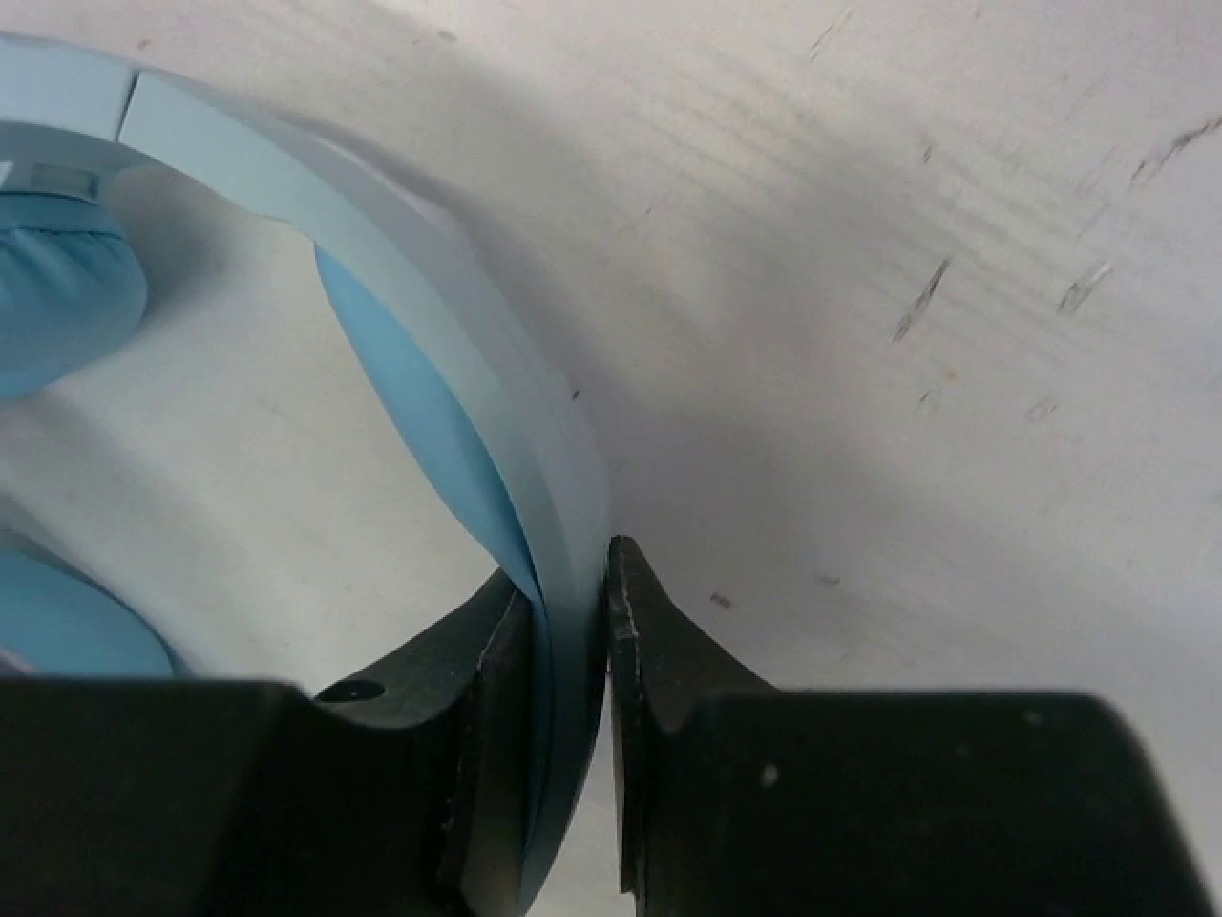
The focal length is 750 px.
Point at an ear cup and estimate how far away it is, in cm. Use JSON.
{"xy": [73, 291], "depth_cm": 12.6}
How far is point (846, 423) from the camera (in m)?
0.136
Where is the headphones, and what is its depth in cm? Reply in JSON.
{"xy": [485, 415], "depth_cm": 10.3}
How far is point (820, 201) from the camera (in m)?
0.126
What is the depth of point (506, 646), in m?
0.092
